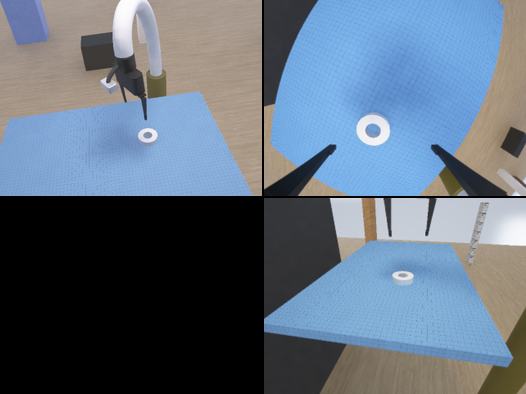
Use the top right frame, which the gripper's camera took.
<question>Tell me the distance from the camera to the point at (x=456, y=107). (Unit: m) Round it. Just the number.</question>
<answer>0.27</answer>
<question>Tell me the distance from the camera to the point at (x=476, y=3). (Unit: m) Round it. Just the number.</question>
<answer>0.24</answer>
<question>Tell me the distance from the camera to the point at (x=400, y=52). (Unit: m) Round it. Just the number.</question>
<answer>0.25</answer>
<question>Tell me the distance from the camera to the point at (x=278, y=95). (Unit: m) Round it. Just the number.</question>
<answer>0.24</answer>
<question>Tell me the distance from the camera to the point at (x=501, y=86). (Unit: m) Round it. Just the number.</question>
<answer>1.18</answer>
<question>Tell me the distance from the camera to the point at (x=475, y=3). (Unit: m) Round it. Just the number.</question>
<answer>0.24</answer>
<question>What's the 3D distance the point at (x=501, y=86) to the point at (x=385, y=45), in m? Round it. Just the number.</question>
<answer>1.65</answer>
